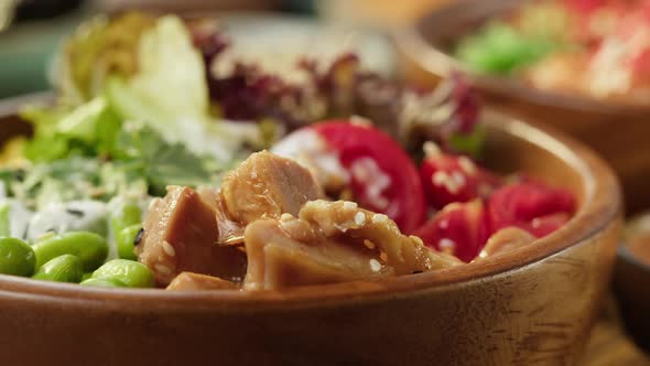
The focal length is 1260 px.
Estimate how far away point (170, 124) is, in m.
0.344
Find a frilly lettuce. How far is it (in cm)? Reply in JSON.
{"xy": [176, 94], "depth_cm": 34.8}
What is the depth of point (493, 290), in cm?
23.3
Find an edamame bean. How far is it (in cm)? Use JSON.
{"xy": [73, 247], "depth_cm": 25.1}
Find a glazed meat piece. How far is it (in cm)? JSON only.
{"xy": [332, 248], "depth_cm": 23.1}
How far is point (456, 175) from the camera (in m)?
0.308
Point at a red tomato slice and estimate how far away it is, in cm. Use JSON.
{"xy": [378, 172], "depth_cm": 30.3}
